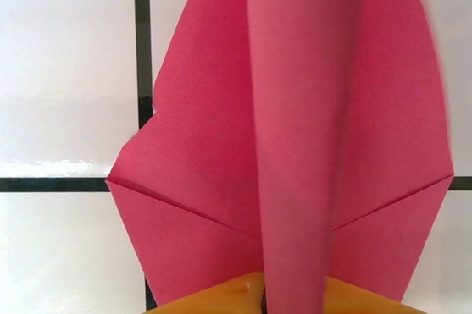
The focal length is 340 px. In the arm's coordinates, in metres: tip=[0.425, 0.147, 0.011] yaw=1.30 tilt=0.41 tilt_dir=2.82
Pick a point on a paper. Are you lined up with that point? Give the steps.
Paper: at (298, 145)
Spot straight below the gripper: (278, 286)
Gap right in the image ≈ 0.007 m
Gap up in the image ≈ 0.039 m
Image right, in the arm's axes = (cos(yaw), sin(yaw)) = (cos(1.30), sin(1.30)) = (0.267, 0.964)
Image up, in the arm's axes = (-sin(yaw), cos(yaw)) = (-0.964, 0.267)
Move = gap right * image right + gap up * image up = 0.007 * (0.267, 0.964) + 0.039 * (-0.964, 0.267) = (-0.036, 0.017) m
Target = tip + move = (0.425, 0.147) + (-0.036, 0.017) = (0.389, 0.164) m
Length of the move = sqrt((-0.036)^2 + 0.017^2) = 0.040 m
Lined up (within 0.02 m)? 0.040 >= 0.02, so no
